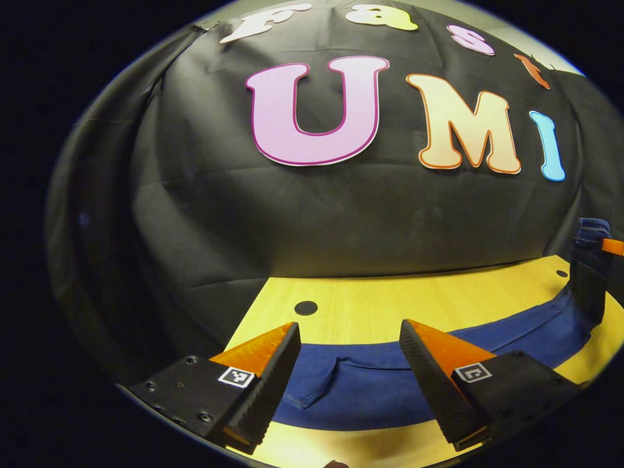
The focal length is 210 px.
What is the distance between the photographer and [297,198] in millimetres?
464

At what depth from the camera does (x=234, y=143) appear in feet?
1.39

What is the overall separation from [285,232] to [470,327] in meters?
0.49

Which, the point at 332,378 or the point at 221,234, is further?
the point at 221,234

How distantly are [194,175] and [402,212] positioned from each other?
536 mm

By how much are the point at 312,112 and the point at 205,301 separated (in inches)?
28.98

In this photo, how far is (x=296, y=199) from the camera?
466mm

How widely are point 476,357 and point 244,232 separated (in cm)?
53.5

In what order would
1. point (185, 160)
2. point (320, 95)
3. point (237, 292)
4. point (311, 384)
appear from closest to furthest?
point (311, 384)
point (320, 95)
point (185, 160)
point (237, 292)

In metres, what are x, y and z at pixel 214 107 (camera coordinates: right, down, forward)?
(-0.260, -0.349, 0.384)

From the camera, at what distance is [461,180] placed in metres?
0.38

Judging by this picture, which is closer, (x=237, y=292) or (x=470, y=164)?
(x=470, y=164)

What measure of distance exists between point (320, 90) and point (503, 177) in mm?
512

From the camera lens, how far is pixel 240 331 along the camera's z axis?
0.39 m

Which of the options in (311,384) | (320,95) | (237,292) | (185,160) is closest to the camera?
(311,384)

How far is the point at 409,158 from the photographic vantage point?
38.2 cm

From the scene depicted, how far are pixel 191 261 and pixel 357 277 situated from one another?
1.696 feet

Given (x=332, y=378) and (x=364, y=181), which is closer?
(x=332, y=378)

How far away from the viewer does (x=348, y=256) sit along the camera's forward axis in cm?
51.6

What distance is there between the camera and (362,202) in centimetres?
44.4

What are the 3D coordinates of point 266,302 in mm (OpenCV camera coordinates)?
(-119, 193, 490)

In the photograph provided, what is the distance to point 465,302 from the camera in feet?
1.19

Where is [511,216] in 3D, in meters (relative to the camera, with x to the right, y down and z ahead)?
(0.557, -0.064, 0.383)
